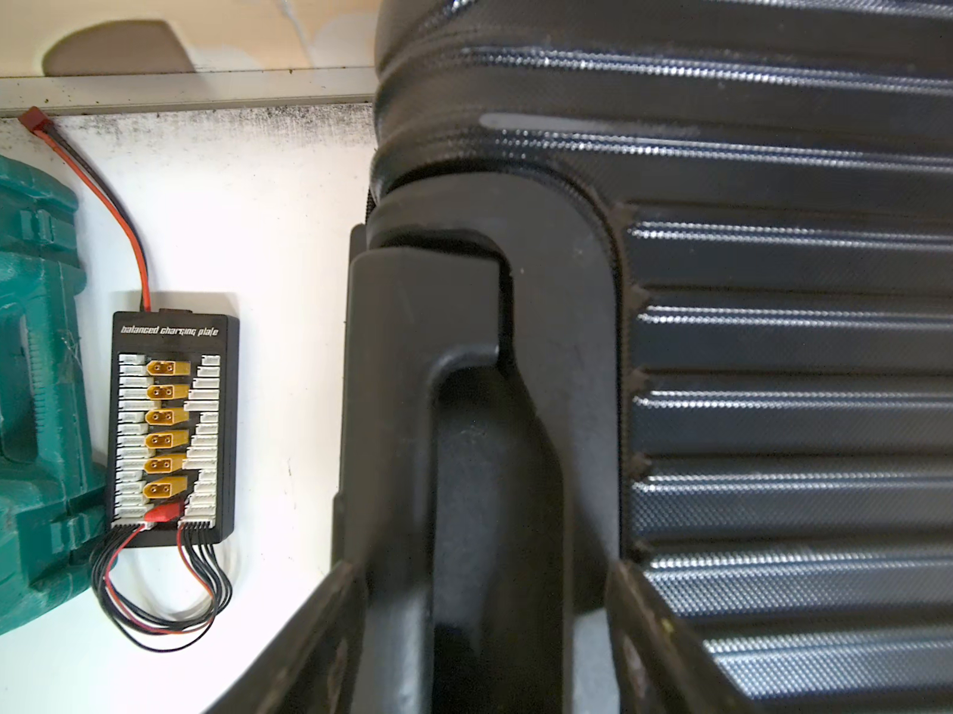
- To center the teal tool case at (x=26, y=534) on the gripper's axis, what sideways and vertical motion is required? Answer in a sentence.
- To line the gripper up with the teal tool case at (x=26, y=534) in its own frame, it should move 24.2 cm left and 8.5 cm down.
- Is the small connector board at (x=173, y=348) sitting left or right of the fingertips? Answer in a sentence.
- To bring the tool in line with the small connector board, nudge it left.
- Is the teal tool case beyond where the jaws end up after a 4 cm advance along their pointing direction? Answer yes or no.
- yes
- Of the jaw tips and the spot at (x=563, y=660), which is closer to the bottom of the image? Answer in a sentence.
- The spot at (x=563, y=660) is closer to the bottom edge than the jaw tips.
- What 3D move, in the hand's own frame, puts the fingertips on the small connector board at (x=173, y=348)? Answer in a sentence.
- In the tool frame, the offset from the fingertips to the small connector board at (x=173, y=348) is 20.0 cm left, 2.3 cm down and 16.6 cm forward.
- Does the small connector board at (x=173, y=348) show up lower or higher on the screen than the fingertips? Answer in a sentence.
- The small connector board at (x=173, y=348) is higher in the picture.
